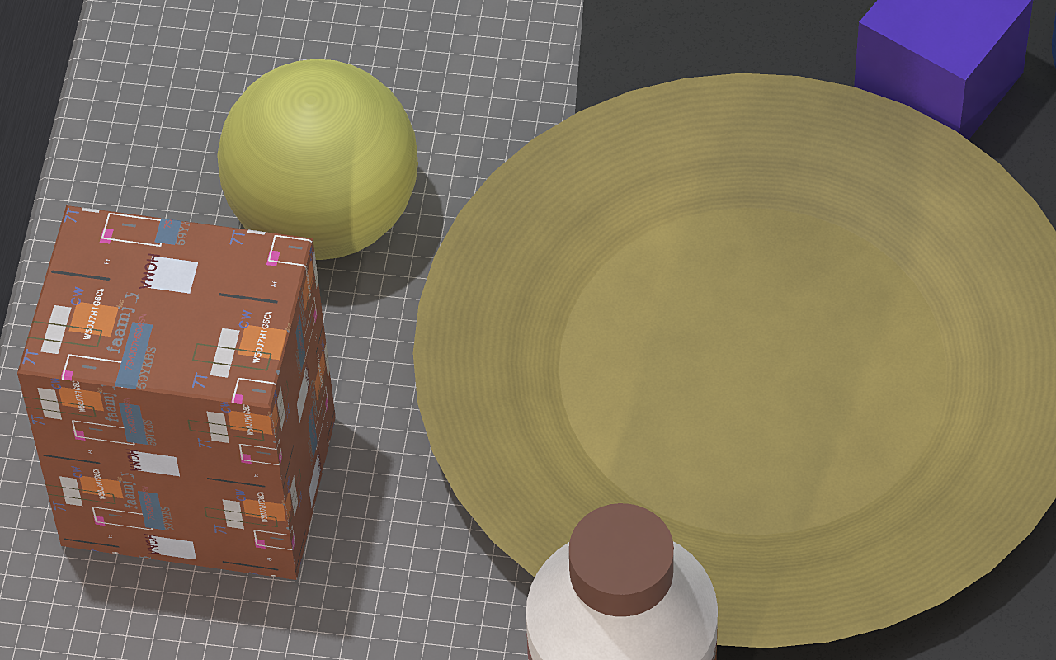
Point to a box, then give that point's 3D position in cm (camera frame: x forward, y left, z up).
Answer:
(180, 390), at (116.2, 10.4, -1.8)

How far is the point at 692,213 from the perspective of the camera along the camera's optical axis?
131.3 cm

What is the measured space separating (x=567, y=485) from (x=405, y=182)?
0.382 ft

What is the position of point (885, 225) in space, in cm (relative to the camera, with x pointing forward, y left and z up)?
(130.6, -12.0, 3.5)

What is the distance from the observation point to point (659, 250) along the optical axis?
1.306 metres

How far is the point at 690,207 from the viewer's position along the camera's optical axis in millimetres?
1314

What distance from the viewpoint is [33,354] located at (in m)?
1.170

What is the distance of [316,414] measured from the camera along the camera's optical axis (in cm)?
124.1

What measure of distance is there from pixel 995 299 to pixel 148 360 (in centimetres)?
29.3

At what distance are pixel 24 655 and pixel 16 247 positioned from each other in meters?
0.831

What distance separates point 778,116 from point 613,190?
6.3 centimetres

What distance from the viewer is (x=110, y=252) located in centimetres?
119.0

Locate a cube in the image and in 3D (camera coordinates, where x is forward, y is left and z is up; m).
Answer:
(944, 55), at (1.299, -0.139, 0.092)

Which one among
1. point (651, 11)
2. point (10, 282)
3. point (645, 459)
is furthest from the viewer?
point (10, 282)

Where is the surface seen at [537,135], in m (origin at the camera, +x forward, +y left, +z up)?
(1.341, -0.003, 0.067)

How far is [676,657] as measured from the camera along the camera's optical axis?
1.125 m

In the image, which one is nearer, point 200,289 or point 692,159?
point 200,289

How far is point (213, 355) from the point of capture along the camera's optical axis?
3.833 feet

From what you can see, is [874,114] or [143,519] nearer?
[143,519]
